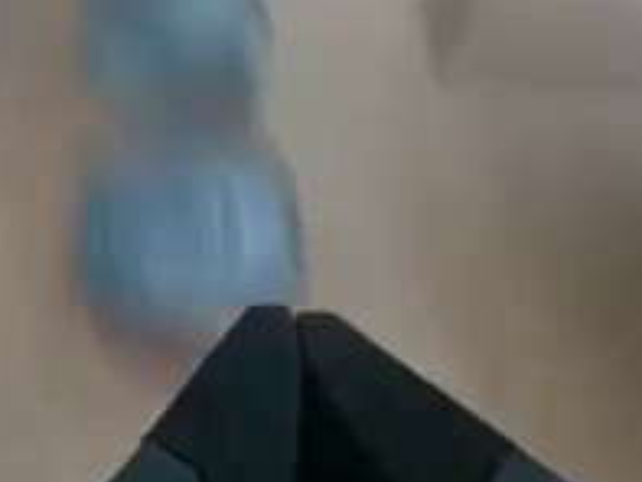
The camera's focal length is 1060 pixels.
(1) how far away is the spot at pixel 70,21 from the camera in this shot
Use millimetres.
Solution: The spot at pixel 70,21 sits about 505 mm away.
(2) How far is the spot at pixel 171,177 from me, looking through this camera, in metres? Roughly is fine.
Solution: I'd estimate 0.41 m.
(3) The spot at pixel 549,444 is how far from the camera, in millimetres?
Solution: Maybe 415 mm.
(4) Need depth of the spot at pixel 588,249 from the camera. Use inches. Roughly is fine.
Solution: 19 in.
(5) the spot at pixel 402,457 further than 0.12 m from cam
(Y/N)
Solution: N
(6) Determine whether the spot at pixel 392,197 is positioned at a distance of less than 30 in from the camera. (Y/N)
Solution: Y
